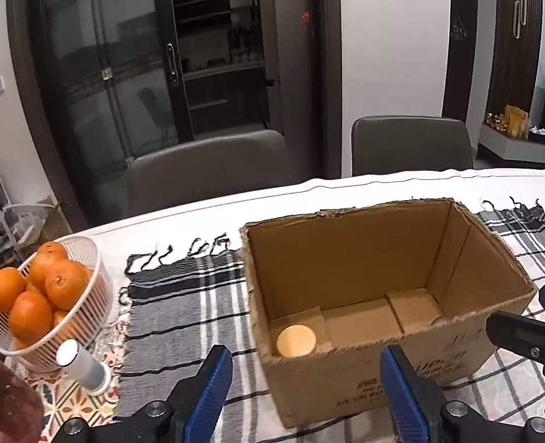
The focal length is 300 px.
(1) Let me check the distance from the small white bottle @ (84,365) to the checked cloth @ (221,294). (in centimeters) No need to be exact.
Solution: 22 centimeters
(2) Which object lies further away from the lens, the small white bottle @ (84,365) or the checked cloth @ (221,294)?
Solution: the checked cloth
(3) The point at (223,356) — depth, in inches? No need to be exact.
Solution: 4 inches
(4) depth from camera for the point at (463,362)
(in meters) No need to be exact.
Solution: 0.22 meters
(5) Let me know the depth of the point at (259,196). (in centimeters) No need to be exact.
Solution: 63 centimeters
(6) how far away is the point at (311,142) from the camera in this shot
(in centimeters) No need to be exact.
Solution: 170 centimeters
